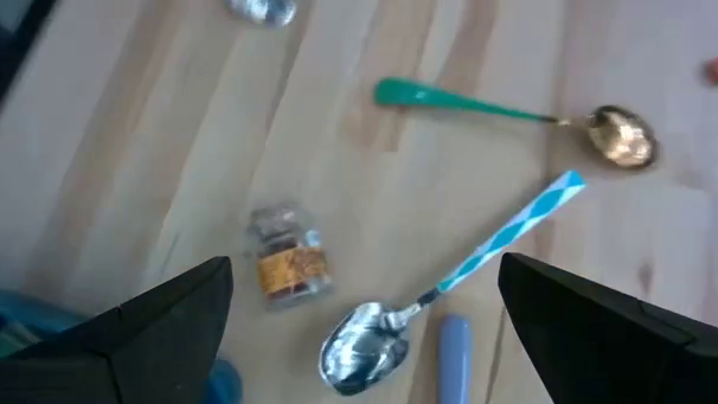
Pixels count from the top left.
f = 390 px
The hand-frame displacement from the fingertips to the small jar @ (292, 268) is 39 mm left, 55 mm down and 106 mm forward.
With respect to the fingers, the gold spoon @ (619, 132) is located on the right.
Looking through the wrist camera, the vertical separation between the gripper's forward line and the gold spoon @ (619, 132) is 17 mm up.
